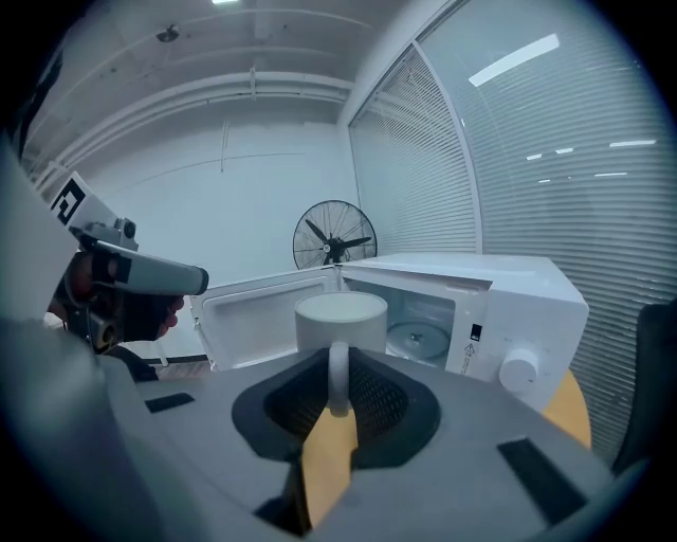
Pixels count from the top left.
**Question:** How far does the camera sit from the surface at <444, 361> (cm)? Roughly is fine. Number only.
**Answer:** 28

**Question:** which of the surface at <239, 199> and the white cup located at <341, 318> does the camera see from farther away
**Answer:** surface at <239, 199>

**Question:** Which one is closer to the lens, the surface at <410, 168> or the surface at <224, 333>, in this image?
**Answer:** surface at <224, 333>

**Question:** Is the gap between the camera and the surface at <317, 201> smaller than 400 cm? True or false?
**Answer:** true

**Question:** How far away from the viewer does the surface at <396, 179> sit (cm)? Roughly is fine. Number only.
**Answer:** 101

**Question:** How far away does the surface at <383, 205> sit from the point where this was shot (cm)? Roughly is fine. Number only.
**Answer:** 120

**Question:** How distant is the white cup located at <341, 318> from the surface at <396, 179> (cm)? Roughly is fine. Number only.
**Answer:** 119

